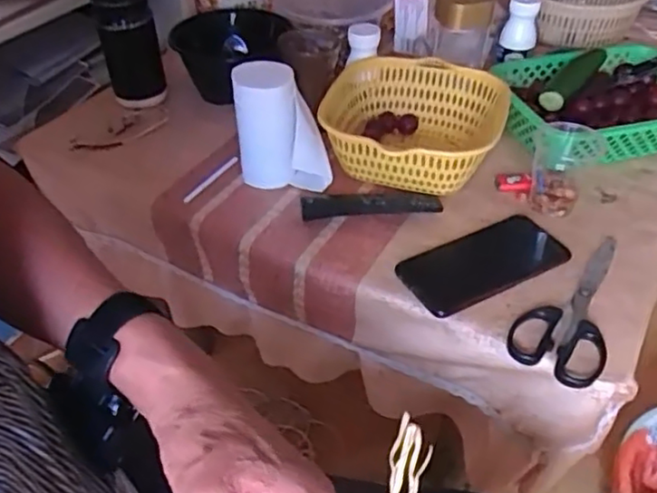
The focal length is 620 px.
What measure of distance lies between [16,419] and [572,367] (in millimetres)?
417

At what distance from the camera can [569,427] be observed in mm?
547

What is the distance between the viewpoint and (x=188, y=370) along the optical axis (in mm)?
340

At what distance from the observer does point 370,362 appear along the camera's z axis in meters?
0.65

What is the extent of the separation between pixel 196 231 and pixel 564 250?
14.97 inches

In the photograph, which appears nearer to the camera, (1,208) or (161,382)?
(161,382)

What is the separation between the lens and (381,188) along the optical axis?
691 millimetres

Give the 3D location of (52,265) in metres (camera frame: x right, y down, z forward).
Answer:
(-0.171, 0.012, 0.378)

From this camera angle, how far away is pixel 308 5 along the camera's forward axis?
1.05 metres

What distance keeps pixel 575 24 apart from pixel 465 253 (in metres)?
0.51

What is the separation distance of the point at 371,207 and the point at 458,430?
0.26 m

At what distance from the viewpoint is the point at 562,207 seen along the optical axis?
25.90 inches

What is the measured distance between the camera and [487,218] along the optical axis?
0.66 m

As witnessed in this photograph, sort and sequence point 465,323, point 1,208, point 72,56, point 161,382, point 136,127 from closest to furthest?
point 161,382, point 1,208, point 465,323, point 136,127, point 72,56

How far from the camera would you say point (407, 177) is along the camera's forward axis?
0.66 m

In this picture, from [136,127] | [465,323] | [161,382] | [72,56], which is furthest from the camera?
[72,56]

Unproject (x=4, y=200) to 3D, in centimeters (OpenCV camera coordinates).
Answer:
(-21.1, -3.0, 39.7)

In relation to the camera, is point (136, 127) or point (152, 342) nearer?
point (152, 342)

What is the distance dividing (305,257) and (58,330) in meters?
0.29

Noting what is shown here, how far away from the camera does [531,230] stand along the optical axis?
0.64 metres

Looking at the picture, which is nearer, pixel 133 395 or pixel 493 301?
pixel 133 395

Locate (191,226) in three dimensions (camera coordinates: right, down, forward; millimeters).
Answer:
(-149, -22, 669)

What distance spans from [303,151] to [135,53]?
30.6cm
